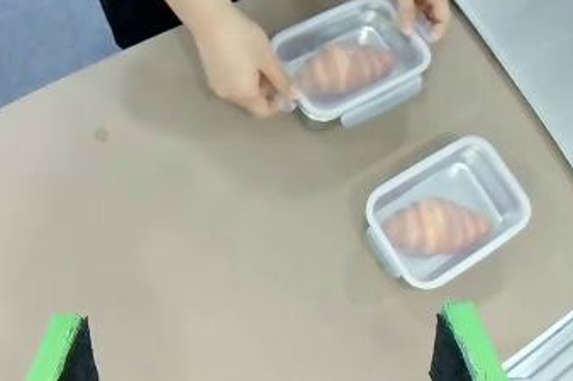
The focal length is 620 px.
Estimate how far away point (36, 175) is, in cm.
74.3
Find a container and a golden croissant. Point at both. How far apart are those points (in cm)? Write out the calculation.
Container: pixel (465, 175), depth ≈ 77.3 cm
Golden croissant: pixel (436, 226), depth ≈ 71.3 cm
Offset across the image ≈ 8.1 cm
Depth offset = 77.3 − 71.3 = 6.0 cm
Straight-line distance = √(offset across the image² + depth offset²) = √(8.1² + 6.0²) = 10.1 cm
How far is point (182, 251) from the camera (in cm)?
72.4
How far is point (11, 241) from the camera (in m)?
0.714
